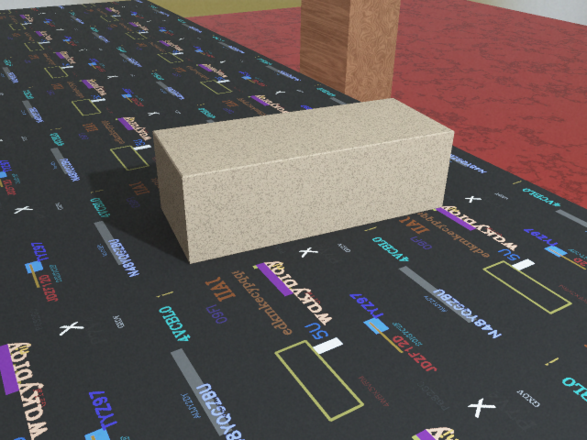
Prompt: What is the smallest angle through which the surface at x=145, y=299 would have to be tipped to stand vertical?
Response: roughly 90°

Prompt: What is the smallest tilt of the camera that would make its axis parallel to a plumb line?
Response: roughly 60°

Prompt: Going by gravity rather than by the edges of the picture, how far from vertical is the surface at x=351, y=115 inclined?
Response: roughly 90°

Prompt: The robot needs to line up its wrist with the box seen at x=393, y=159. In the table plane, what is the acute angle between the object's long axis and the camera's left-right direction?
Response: roughly 24°

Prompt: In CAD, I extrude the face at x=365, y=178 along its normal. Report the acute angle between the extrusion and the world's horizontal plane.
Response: roughly 0°

